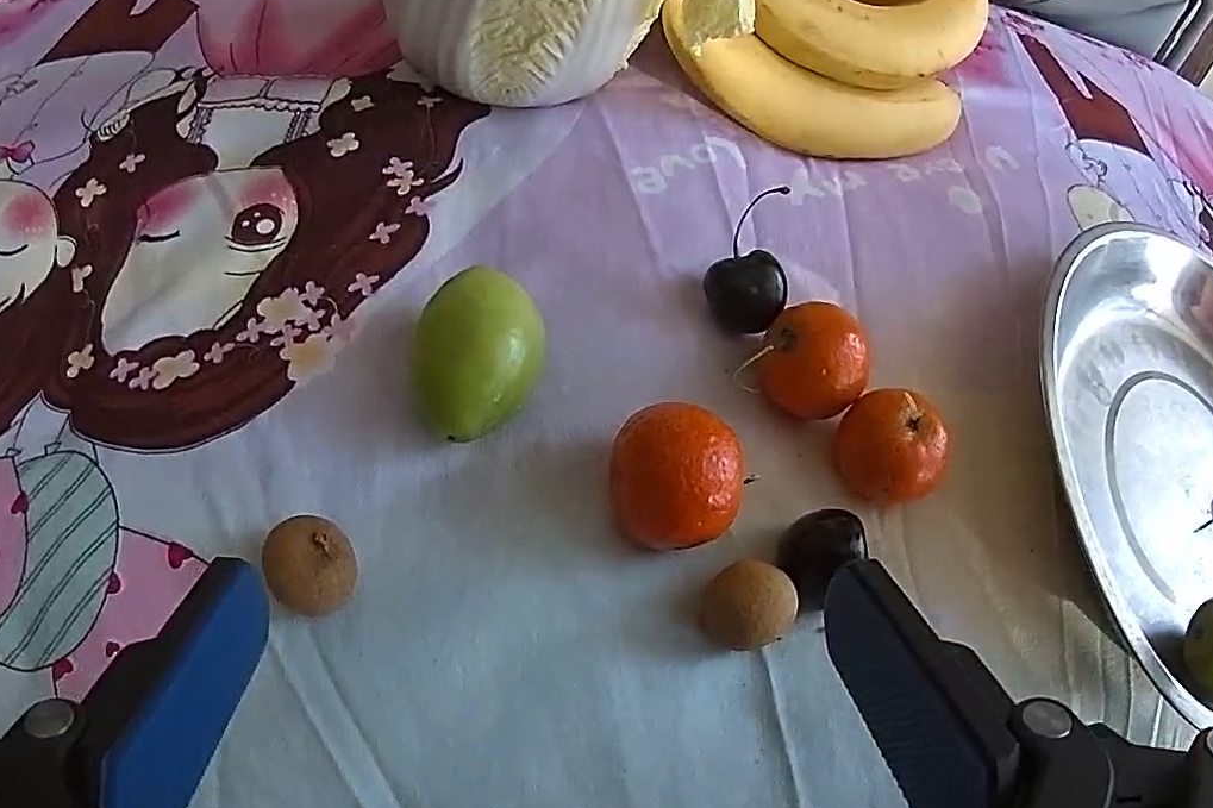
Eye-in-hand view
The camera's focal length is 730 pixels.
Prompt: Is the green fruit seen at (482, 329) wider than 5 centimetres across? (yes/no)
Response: no

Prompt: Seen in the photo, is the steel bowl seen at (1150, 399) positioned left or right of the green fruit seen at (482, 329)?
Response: right

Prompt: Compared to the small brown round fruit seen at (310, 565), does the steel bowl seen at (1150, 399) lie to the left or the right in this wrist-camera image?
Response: right

